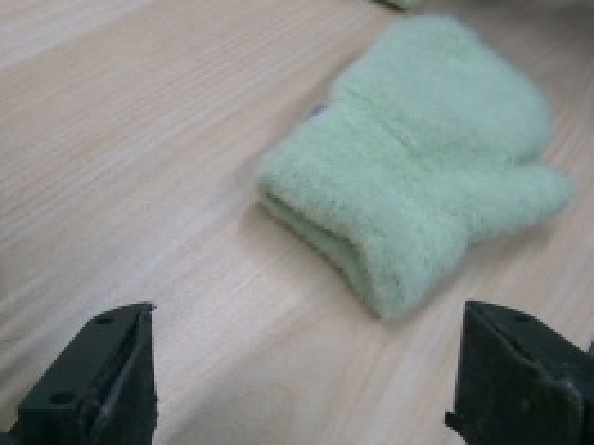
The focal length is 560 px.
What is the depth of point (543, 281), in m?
0.182
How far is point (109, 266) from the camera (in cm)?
14.5
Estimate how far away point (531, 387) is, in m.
0.077
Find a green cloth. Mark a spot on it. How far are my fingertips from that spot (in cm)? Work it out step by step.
Where the fingertips would meet: pixel (312, 338), depth ≈ 11.4 cm
Green cloth: pixel (407, 176), depth ≈ 15.7 cm
Ahead = object depth − fingertip depth = 15.7 − 11.4 = 4.3 cm
Right of the fingertips ≈ 3.1 cm
Down from the fingertips ≈ -4.3 cm
Total distance = √(ahead² + right² + down²) = √(4.3² + 3.1² + (-4.3)²) = 6.8 cm
